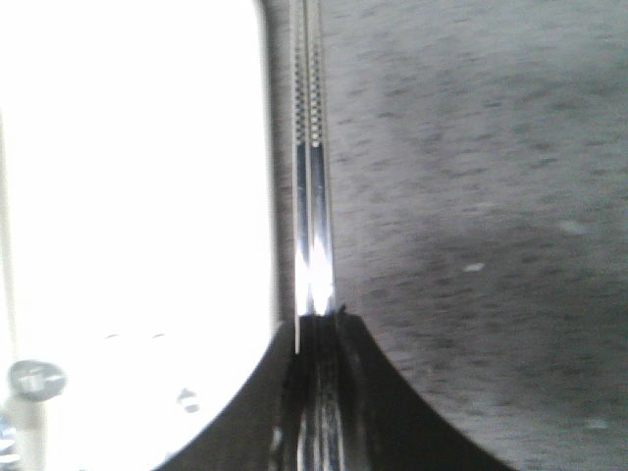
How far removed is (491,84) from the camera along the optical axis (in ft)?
0.61

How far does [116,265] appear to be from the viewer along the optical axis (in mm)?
211

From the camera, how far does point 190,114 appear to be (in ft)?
0.69

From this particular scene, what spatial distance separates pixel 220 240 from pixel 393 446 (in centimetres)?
14.7

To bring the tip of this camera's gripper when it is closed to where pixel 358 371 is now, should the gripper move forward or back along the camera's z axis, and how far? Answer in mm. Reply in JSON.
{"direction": "back", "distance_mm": 29}

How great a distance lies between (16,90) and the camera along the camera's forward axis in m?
0.23

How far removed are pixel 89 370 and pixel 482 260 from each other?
16.9 cm

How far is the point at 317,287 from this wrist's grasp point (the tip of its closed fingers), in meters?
0.02

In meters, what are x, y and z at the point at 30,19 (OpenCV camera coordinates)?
(-0.131, -0.096, 0.227)

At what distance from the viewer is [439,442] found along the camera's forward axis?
0.217 ft

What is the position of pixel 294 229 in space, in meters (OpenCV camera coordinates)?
(-0.007, 0.002, 0.197)

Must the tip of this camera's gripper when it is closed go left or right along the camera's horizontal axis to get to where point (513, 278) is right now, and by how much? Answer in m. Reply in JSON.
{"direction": "right", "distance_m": 0.072}

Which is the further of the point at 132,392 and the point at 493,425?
the point at 132,392

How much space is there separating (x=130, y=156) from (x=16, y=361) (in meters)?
0.10

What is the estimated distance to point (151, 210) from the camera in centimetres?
20.9

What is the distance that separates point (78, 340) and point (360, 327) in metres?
0.15

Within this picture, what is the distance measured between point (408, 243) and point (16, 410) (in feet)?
0.61

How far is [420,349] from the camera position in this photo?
18.4cm

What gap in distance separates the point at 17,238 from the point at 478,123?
20.6cm

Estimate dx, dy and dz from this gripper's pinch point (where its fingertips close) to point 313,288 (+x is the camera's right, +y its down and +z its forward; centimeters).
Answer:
(-0.2, -1.6, 0.6)

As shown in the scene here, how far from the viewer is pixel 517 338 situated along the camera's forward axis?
17.7 cm

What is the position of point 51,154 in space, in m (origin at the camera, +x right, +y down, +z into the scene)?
(-0.118, -0.032, 0.221)

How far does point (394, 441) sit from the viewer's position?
6.7 cm

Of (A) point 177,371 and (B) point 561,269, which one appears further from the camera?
(A) point 177,371
